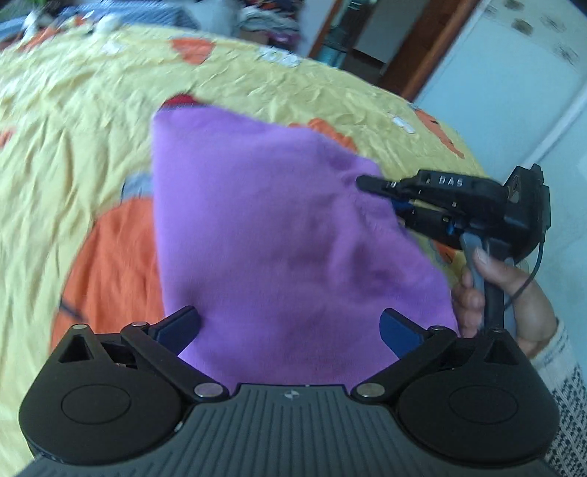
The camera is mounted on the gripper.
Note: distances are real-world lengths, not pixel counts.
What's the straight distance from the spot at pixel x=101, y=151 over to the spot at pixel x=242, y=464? About 28.0cm, straight-line.
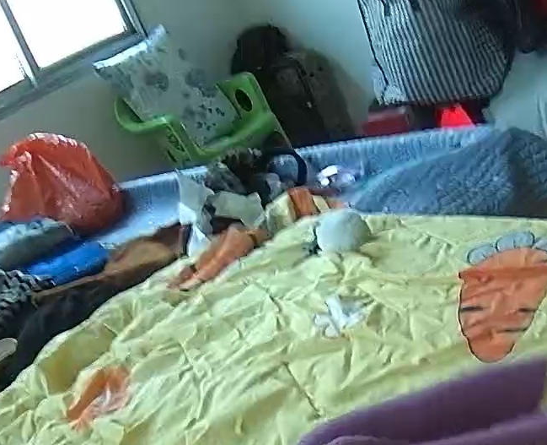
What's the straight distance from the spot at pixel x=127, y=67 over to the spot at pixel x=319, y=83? About 85.3cm, straight-line.
